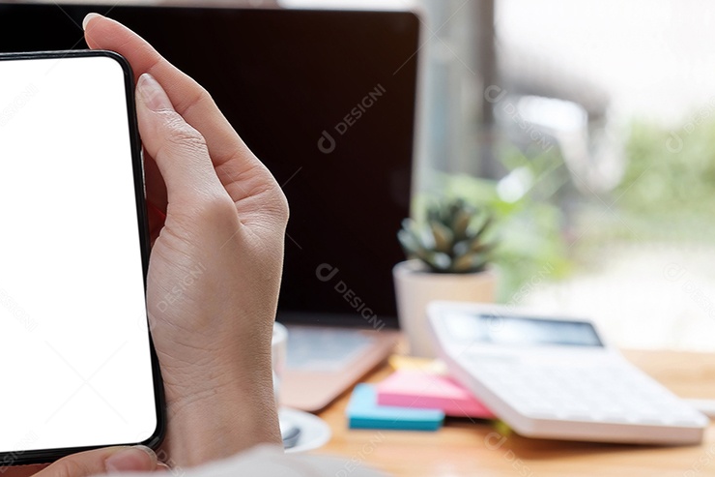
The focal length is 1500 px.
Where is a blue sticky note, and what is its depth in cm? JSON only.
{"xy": [388, 414], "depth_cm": 85.2}
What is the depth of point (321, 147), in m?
0.946
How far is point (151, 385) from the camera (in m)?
0.722
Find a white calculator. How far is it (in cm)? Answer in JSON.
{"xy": [557, 376], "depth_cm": 87.4}
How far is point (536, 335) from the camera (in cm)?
93.0
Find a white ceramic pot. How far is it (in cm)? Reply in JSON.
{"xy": [430, 291], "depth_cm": 98.2}
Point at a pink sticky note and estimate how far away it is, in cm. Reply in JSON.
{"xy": [430, 395], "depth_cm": 87.3}
